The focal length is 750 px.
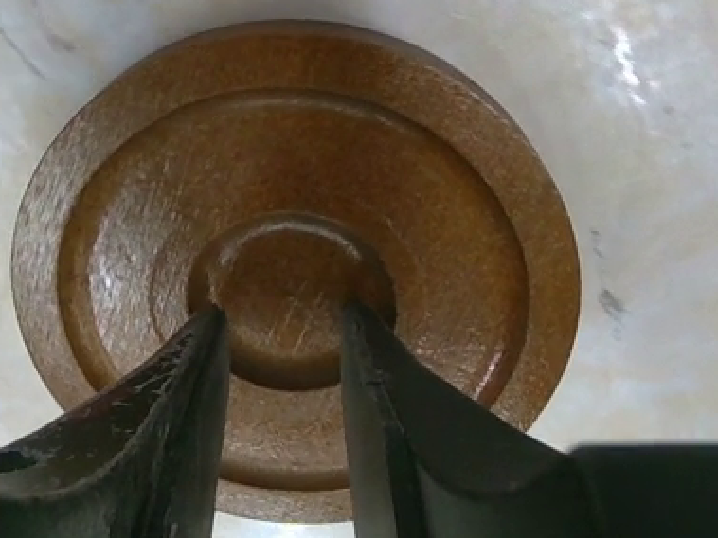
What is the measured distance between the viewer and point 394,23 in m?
0.13

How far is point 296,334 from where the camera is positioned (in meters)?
0.15

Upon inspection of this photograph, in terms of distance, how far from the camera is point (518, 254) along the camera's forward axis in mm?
143

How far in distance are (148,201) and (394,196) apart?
0.05m

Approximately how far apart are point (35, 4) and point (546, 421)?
0.14 meters

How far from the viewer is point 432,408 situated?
96mm

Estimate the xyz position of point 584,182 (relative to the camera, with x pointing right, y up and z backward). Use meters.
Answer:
(0.042, 0.016, -0.142)

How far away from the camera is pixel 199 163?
13.6 centimetres

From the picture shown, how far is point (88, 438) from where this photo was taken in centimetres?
8.2

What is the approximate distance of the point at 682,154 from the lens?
139mm

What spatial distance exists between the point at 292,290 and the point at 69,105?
0.184 feet

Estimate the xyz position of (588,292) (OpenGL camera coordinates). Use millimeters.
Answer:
(46, -5, -154)

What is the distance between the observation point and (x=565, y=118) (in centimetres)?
13.6

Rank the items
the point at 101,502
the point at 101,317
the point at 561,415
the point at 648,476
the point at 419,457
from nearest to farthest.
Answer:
the point at 648,476, the point at 101,502, the point at 419,457, the point at 101,317, the point at 561,415

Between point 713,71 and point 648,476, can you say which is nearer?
point 648,476

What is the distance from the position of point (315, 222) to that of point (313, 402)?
0.135 feet

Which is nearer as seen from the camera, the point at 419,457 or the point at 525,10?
the point at 419,457

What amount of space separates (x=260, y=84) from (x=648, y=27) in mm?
67

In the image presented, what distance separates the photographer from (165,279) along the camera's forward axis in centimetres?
14.6

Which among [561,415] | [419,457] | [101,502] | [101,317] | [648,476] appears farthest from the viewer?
[561,415]

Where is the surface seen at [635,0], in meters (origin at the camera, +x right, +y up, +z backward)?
(0.047, 0.045, -0.126)

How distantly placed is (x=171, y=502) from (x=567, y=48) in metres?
0.10
